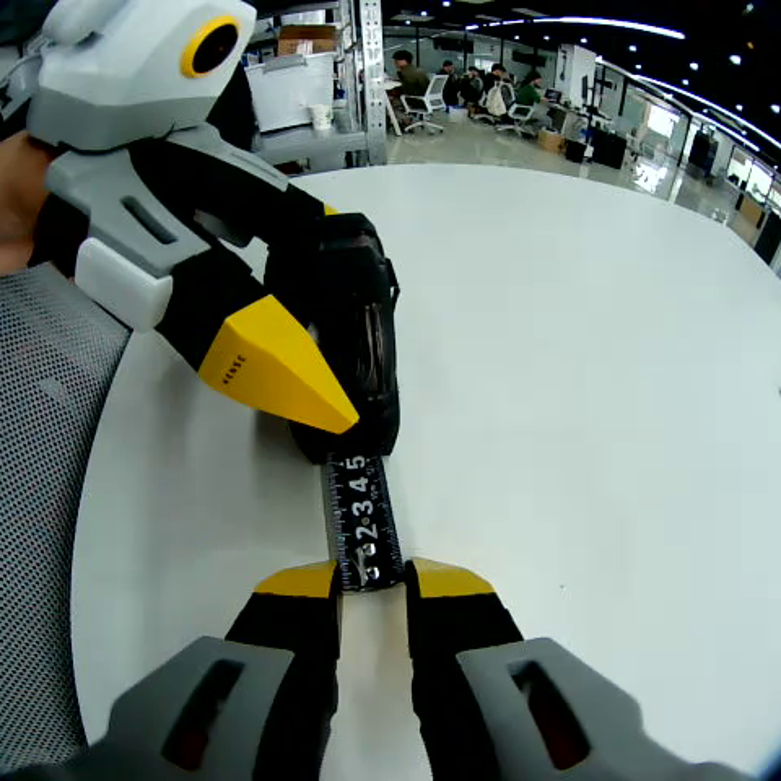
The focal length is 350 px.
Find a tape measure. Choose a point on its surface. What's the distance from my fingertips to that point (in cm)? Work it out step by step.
Where the fingertips would meet: pixel (375, 557), depth ≈ 12.5 cm
Tape measure: pixel (357, 497), depth ≈ 12.6 cm
Ahead = object depth − fingertip depth = 12.6 − 12.5 = 0.1 cm
Right of the fingertips ≈ -0.7 cm
Down from the fingertips ≈ -2.5 cm
Straight-line distance = √(ahead² + right² + down²) = √(0.1² + (-0.7)² + (-2.5)²) = 2.6 cm
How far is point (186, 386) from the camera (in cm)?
18.5
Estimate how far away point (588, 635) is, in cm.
9.4
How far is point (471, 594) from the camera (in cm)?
8.0
